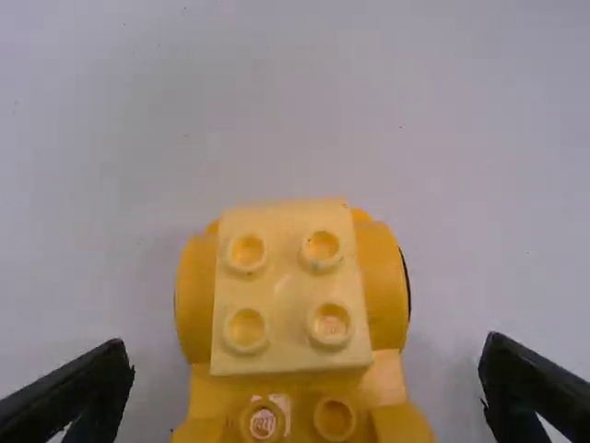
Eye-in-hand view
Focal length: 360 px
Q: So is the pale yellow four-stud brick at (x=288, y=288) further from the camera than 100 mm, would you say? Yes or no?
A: no
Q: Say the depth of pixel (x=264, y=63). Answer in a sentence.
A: The distance between the lens and pixel (x=264, y=63) is 177 mm.
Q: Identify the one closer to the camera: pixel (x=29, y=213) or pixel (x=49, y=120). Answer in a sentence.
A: For pixel (x=29, y=213) versus pixel (x=49, y=120), closer to the camera is pixel (x=29, y=213).
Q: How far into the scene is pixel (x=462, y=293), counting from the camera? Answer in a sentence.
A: The camera is separated from pixel (x=462, y=293) by 118 mm.
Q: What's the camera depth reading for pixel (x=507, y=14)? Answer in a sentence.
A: From where the picture was taken, pixel (x=507, y=14) is about 195 mm away.
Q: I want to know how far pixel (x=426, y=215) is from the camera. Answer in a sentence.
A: Measured from the camera, pixel (x=426, y=215) is 133 mm away.
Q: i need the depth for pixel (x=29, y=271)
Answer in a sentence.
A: Measured from the camera, pixel (x=29, y=271) is 124 mm away.
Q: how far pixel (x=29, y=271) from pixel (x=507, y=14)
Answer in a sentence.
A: The distance from pixel (x=29, y=271) to pixel (x=507, y=14) is 256 mm.
